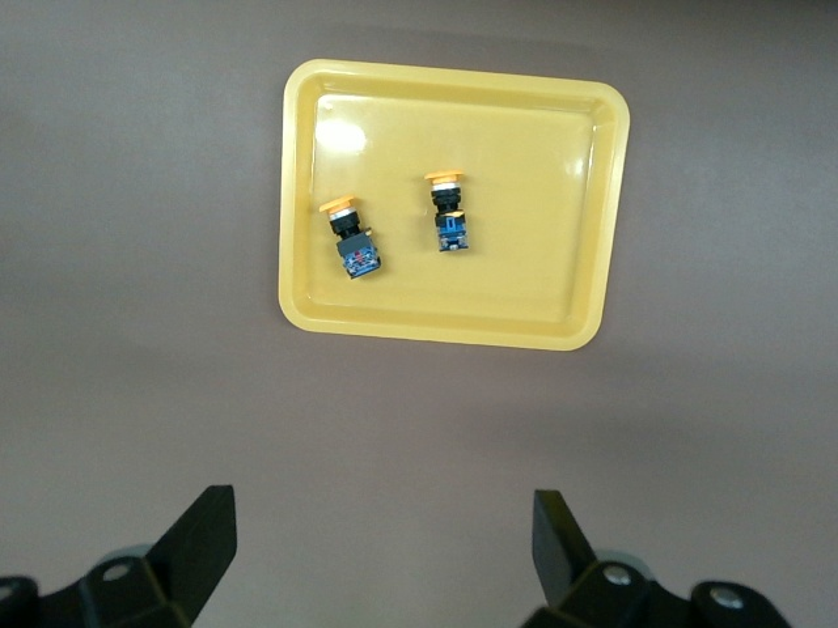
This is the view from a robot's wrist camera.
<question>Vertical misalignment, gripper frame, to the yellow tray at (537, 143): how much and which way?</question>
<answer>up: 19.4 centimetres</answer>
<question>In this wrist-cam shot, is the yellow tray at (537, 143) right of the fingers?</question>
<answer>yes</answer>
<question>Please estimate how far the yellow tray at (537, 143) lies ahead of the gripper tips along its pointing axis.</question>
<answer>37.4 centimetres</answer>
